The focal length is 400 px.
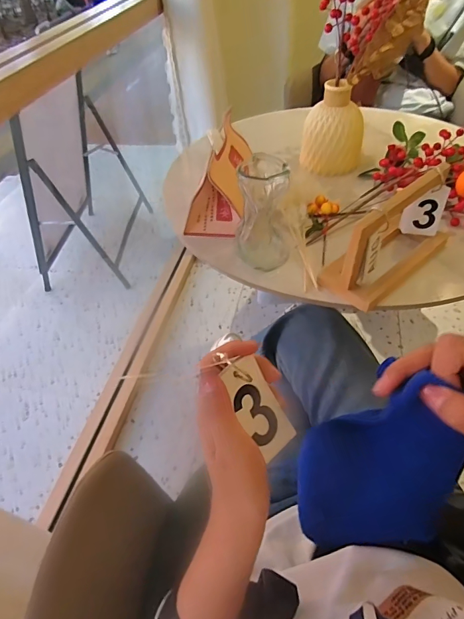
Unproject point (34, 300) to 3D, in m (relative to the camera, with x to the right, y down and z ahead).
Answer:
(-0.815, -0.035, 1.630)

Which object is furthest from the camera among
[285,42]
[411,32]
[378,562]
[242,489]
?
[285,42]

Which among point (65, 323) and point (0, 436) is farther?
point (65, 323)

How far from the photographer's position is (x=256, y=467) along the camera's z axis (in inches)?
10.23

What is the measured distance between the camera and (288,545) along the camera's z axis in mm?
396

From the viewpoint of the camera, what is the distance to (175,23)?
119.9 centimetres

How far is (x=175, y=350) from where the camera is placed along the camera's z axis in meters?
1.40

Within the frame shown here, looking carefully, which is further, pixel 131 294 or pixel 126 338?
pixel 131 294

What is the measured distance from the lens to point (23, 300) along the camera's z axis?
164.2 cm

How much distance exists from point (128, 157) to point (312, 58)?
93.5 cm

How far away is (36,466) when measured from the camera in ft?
3.77

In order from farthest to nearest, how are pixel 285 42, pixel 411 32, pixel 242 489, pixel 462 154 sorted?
pixel 285 42 > pixel 411 32 > pixel 462 154 > pixel 242 489

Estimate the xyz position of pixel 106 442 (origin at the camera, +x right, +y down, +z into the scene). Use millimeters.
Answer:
(-359, 381, 1129)

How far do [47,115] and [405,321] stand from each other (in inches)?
60.32

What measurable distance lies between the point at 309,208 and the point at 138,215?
1280 mm

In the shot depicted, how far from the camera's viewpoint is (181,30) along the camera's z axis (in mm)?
1213

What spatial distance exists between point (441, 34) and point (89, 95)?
136.5 cm

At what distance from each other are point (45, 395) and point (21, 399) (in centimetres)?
7.8

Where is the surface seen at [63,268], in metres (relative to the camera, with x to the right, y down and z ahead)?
(-0.762, -0.185, 1.787)

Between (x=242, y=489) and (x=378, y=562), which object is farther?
(x=378, y=562)

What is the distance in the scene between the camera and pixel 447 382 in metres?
0.24

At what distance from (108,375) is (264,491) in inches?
46.21

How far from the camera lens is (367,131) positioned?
36.97 inches
